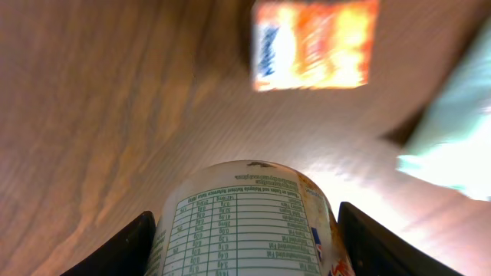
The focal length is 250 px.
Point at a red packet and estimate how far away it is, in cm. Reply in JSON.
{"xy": [312, 41], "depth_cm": 17.6}
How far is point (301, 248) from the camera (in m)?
0.062
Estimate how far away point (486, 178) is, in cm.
18.2
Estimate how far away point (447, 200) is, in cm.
22.2
